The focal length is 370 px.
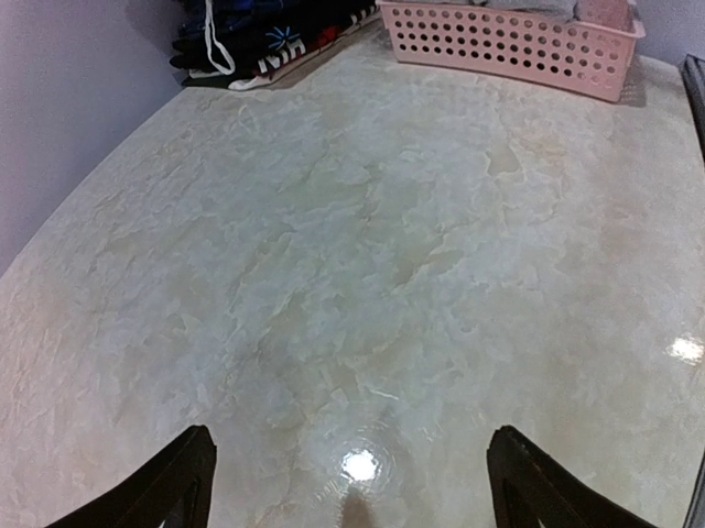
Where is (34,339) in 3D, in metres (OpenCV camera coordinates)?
(-0.317, 0.081, 0.280)

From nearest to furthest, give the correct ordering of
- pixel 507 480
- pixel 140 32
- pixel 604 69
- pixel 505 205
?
pixel 507 480 < pixel 505 205 < pixel 604 69 < pixel 140 32

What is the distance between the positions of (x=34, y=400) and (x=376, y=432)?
0.30 meters

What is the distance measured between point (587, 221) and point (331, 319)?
19.2cm

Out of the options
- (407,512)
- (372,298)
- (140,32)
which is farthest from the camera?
(140,32)

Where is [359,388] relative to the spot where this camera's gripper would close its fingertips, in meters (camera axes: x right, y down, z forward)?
(0.005, 0.020, 0.109)

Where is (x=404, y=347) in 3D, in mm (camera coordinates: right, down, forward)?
(31, 51, 210)

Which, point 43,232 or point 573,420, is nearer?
point 573,420

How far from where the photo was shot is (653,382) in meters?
0.16

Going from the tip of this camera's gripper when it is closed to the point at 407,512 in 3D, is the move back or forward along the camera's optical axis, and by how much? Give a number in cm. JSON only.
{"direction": "forward", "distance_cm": 6.3}

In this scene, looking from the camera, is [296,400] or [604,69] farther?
[604,69]

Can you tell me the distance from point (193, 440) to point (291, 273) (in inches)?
7.09

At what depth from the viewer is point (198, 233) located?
307 mm

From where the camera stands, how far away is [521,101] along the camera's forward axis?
0.33 m

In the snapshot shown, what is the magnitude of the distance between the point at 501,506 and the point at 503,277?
162 millimetres

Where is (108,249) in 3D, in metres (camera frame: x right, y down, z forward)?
(-0.245, -0.010, 0.328)

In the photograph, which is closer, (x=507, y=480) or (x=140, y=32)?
(x=507, y=480)

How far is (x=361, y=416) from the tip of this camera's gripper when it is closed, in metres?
0.10

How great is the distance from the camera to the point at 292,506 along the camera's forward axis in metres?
0.17

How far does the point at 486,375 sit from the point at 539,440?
0.05 metres

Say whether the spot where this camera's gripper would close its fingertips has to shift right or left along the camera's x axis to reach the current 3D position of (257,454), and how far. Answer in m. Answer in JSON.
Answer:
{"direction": "left", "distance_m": 0.053}

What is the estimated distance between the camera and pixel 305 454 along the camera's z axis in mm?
184

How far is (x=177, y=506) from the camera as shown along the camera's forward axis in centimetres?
7.4

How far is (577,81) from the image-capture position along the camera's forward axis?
1.009 feet

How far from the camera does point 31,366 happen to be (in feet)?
0.85

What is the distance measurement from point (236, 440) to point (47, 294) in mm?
294

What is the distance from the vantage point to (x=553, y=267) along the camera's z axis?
217 mm
